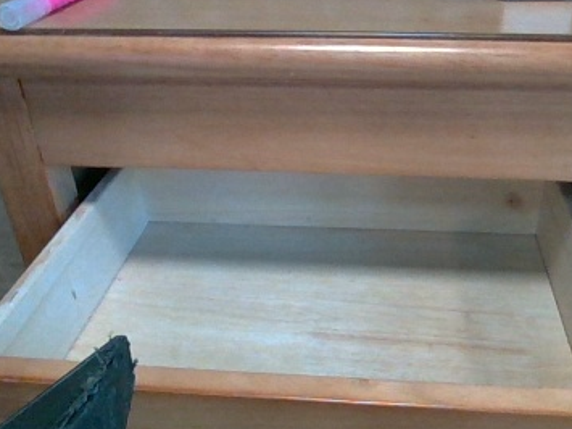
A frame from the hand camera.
For the drawer at [302, 307] and pixel [547, 121], whose distance to the camera is larger? Answer: The drawer at [302, 307]
For pixel [327, 423] and pixel [163, 123], whose distance to the camera is larger? Answer: Pixel [163, 123]
If I'm looking through this camera, how far away is pixel [327, 136]? Answer: Approx. 392 millimeters
Report the depth value at pixel [408, 374]. Answer: Approx. 390 millimeters
Determine the distance from pixel [408, 374] to the drawer at [302, 307]. Answer: Approx. 95 millimeters
From the camera, how far is pixel [292, 371]? Answer: Approx. 400 millimeters
What's the depth to pixel [405, 373]? Answer: Approx. 392 millimeters
